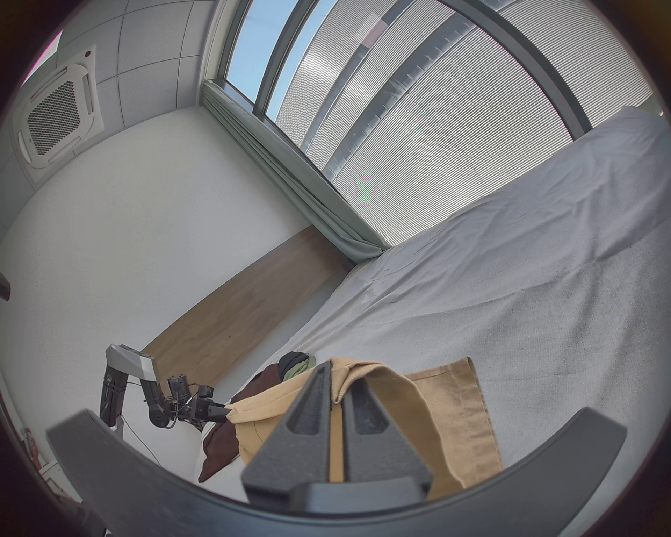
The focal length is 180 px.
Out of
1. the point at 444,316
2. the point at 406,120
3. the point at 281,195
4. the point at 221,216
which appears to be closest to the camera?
the point at 444,316

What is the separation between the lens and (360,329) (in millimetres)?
513

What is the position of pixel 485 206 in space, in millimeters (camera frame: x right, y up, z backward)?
(587, 240, -553)

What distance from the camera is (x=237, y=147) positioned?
132.7 centimetres

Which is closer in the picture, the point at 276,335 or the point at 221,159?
the point at 276,335

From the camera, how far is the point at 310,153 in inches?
47.52

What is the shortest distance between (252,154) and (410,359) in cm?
166.8

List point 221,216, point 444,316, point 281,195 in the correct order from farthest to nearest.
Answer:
point 281,195, point 221,216, point 444,316

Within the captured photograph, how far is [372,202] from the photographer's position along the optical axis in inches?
44.52

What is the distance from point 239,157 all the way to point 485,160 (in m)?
1.73

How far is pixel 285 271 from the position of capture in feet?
3.79

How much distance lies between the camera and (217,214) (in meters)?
1.08

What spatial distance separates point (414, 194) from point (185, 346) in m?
1.50

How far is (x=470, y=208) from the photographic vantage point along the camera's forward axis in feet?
2.19

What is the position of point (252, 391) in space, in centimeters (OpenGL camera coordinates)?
(-25.9, -38.9, -47.7)

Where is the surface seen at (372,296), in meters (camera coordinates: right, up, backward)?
(0.143, -0.104, -0.659)

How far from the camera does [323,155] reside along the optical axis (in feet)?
3.79

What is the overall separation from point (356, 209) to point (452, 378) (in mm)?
1179

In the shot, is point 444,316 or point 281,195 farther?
point 281,195

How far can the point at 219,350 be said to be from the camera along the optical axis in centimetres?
80.6

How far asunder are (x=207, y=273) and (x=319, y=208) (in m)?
0.83

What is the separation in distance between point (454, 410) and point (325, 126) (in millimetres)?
1422
